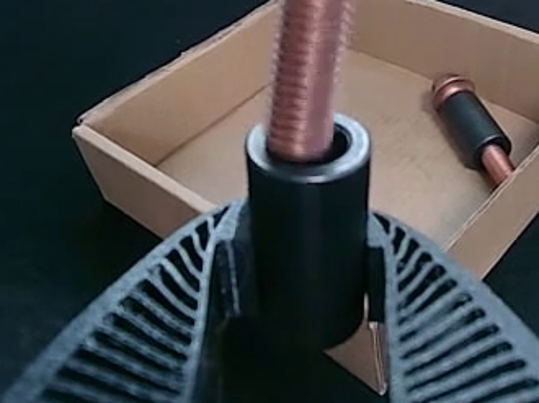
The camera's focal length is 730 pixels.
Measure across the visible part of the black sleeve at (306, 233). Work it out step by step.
Actual span ~ 1.8 cm
Edges: (251, 235), (364, 232)
Apparent span = sqrt((364 - 251)**2 + (235 - 232)**2) = 113 px
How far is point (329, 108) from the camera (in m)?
0.11
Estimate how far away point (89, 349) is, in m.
0.09
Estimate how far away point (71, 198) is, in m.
0.33
